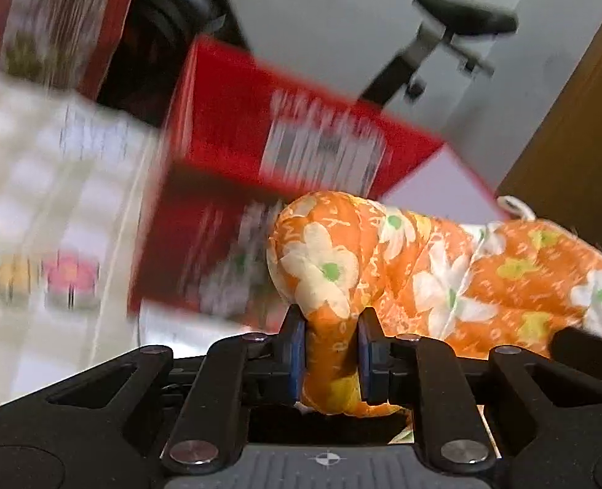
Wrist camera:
The distance from the camera to the spot at pixel 40,286 is 10.7 inches.
The distance from the camera to the spot at pixel 388,285 comes out to 6.2 inches.
Given the spot at pixel 95,279 and the spot at pixel 303,213, the farther one from the lens is the spot at pixel 95,279.
In camera coordinates, the spot at pixel 315,233 has a depth of 5.5 inches.
From the camera's viewpoint, the closer of the spot at pixel 489,274 and the spot at pixel 159,103 is the spot at pixel 489,274.
